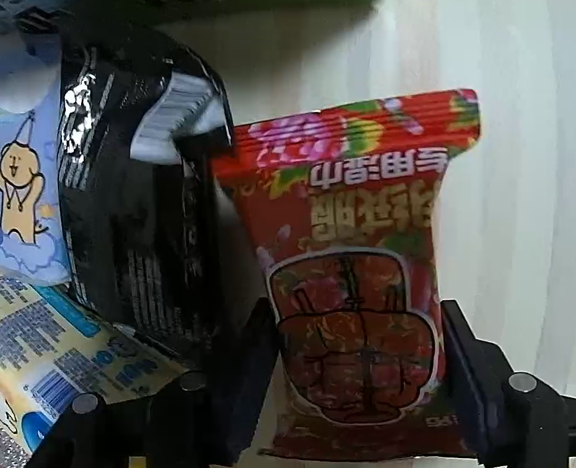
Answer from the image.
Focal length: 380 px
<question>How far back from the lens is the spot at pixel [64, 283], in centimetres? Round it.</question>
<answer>13 cm.</answer>
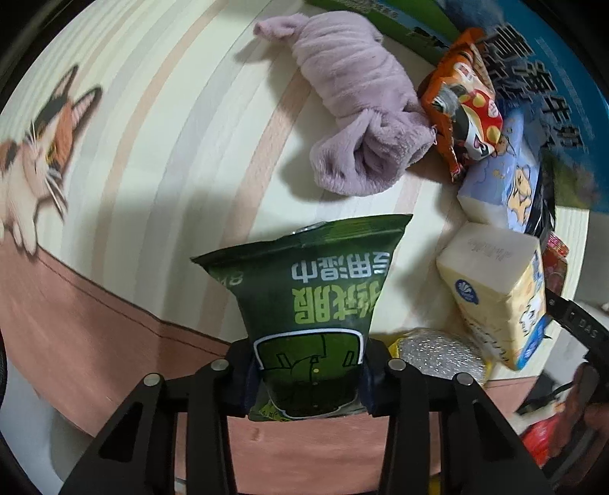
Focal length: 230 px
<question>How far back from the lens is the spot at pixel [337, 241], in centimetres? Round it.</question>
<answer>7 cm.</answer>
